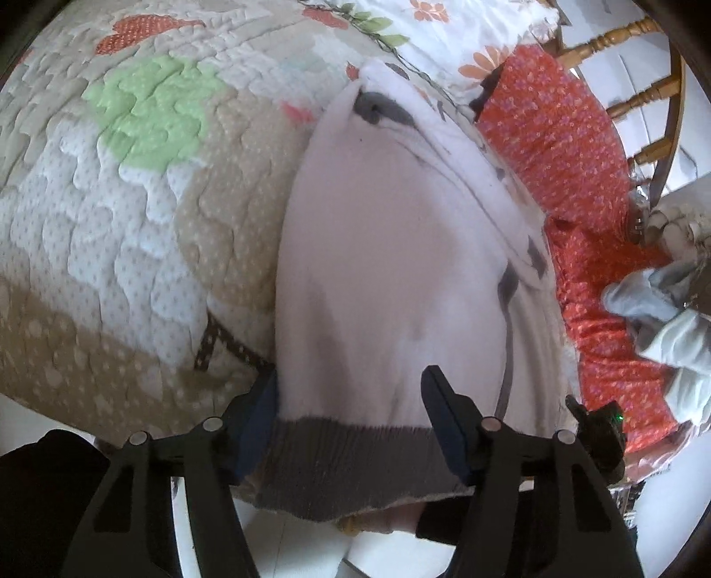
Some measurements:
[INFO] larger camera distance the spot at pixel (473,204) or the spot at pixel (427,294): The spot at pixel (473,204)
[INFO] depth of the spot at pixel (337,84): 21 cm
[INFO] the spot at pixel (306,496) → the spot at pixel (357,385) length: 6 cm
[INFO] direct distance the spot at pixel (473,204)–the spot at pixel (334,93): 18 cm
[INFO] Euclidean distance the spot at pixel (231,143) to the spot at pixel (337,84): 17 cm
[INFO] nearest to cam (the spot at pixel (334,93)|the spot at pixel (231,143)): The spot at pixel (231,143)
[INFO] depth to the spot at pixel (306,496): 10 cm
[INFO] the spot at pixel (357,385) camera depth: 13 cm
